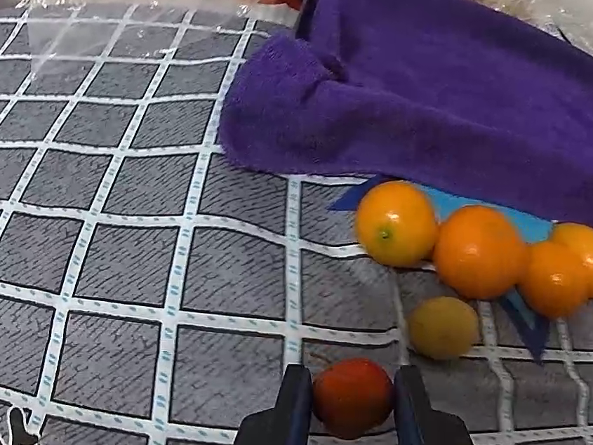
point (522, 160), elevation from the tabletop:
3 cm
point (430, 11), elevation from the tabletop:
2 cm
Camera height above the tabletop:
14 cm
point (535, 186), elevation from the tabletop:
2 cm
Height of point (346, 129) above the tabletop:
2 cm
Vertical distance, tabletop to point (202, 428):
0 cm
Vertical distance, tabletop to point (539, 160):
3 cm
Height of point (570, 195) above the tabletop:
2 cm
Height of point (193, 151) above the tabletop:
0 cm
